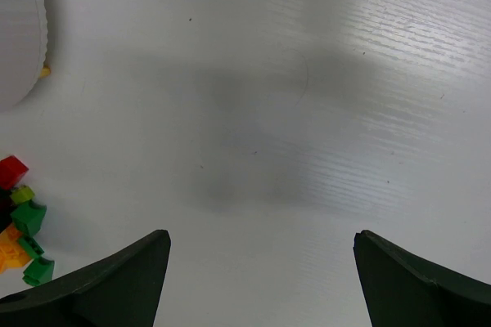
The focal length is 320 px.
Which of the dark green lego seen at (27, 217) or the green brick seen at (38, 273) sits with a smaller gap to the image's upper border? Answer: the dark green lego
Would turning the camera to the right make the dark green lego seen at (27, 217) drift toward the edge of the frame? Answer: yes
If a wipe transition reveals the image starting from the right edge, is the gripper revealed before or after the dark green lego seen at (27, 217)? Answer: before
